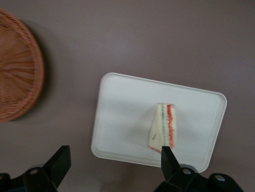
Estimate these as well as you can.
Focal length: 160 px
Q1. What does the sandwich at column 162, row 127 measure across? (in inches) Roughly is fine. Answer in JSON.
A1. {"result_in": 3}

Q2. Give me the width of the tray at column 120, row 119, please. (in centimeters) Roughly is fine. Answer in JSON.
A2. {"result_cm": 27}

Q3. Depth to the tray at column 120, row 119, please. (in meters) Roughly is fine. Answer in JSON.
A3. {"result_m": 0.47}

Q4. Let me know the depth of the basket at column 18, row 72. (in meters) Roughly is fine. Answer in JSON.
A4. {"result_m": 0.43}

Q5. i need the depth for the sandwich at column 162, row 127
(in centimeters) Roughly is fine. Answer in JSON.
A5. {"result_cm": 47}

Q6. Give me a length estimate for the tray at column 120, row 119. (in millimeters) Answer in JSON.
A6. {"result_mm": 380}

